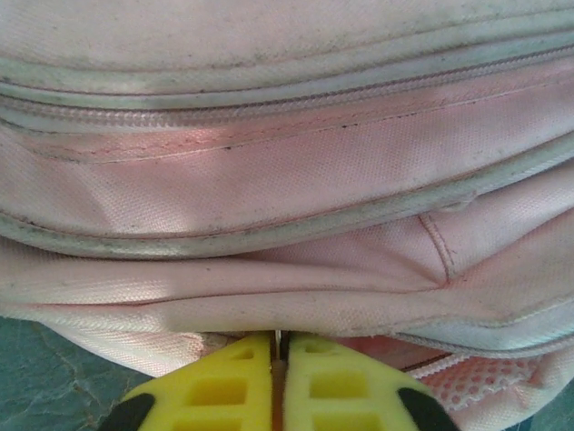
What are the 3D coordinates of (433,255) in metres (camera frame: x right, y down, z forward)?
(0.043, 0.012, 0.104)

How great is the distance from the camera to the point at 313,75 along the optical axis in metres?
0.086

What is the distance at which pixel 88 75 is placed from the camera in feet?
0.254

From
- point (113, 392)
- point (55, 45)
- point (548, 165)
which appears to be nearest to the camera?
point (55, 45)

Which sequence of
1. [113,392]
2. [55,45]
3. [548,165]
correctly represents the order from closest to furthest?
[55,45] → [548,165] → [113,392]

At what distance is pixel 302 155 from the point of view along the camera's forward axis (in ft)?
0.306

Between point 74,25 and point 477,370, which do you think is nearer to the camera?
point 74,25

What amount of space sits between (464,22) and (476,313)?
0.248 ft

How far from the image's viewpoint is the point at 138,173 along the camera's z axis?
8.8 cm

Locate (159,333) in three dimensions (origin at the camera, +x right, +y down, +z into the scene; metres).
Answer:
(-0.033, 0.031, 0.092)

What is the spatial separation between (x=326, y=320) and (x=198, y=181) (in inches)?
1.88

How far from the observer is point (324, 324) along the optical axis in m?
0.090

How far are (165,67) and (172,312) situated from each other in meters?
0.059

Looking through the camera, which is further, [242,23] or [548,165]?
[548,165]

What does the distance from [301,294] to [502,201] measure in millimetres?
66

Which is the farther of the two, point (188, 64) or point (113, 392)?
point (113, 392)

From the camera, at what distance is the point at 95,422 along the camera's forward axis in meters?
0.124

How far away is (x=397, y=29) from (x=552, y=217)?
7.6 cm

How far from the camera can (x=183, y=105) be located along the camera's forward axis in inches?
3.31

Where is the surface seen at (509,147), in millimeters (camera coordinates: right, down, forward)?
(63, -19, 102)

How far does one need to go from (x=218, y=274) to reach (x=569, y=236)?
104 mm

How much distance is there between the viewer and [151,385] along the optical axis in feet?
0.216

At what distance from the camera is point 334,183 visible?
3.62 inches
